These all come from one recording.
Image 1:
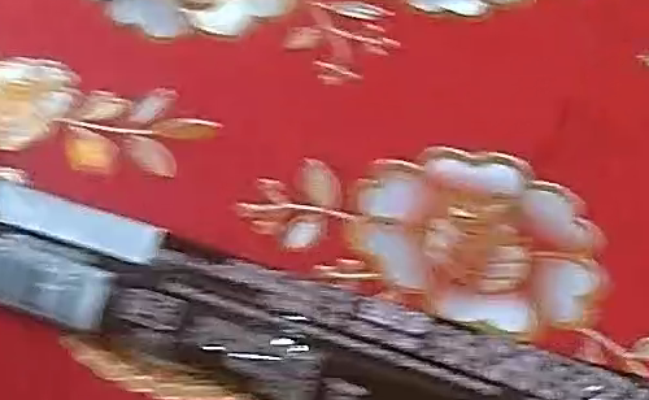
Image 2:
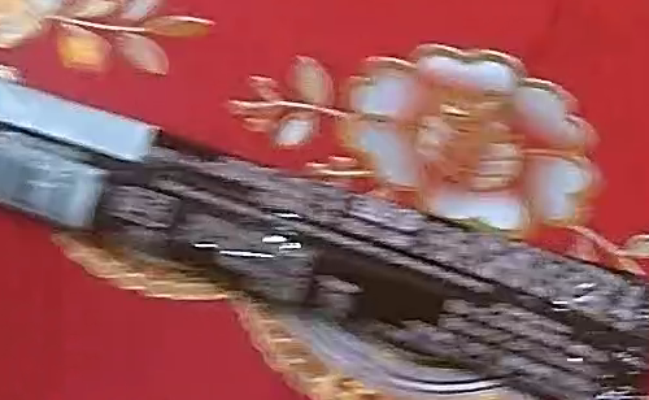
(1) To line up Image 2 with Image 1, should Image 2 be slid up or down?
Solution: down
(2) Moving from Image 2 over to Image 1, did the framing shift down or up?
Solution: up
